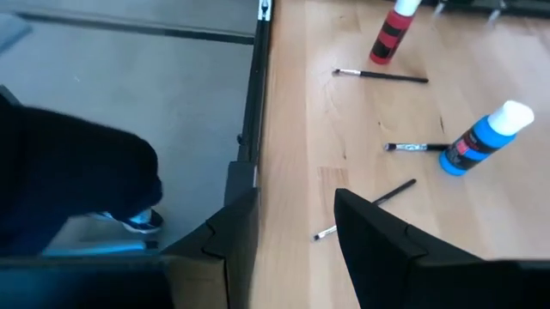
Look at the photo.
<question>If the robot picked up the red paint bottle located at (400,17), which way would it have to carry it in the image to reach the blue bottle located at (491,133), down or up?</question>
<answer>down</answer>
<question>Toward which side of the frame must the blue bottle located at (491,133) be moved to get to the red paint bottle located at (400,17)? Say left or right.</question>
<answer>left</answer>
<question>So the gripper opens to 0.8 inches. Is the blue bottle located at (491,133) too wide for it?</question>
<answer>yes</answer>
